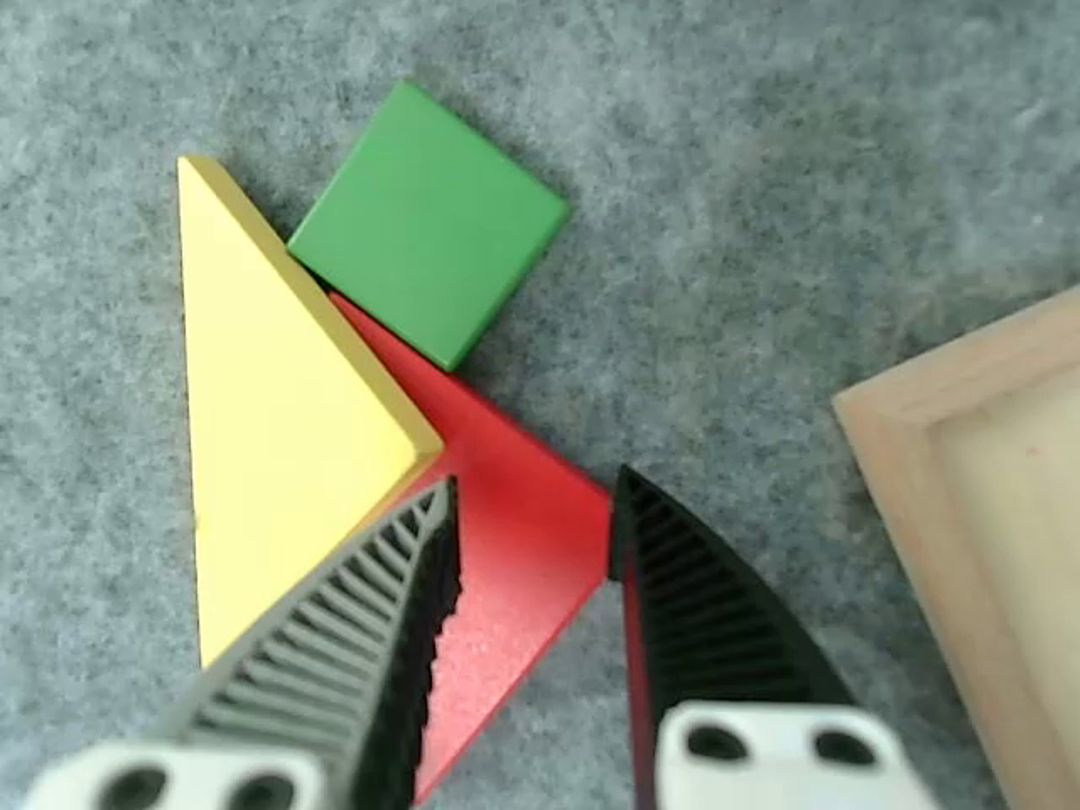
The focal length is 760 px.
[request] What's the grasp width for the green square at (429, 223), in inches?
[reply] 1.4
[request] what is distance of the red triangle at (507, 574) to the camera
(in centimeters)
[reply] 13.3
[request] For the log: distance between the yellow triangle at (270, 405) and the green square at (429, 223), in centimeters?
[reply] 4.1
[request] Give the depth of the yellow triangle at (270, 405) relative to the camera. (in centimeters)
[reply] 12.9
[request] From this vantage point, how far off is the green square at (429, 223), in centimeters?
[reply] 12.8
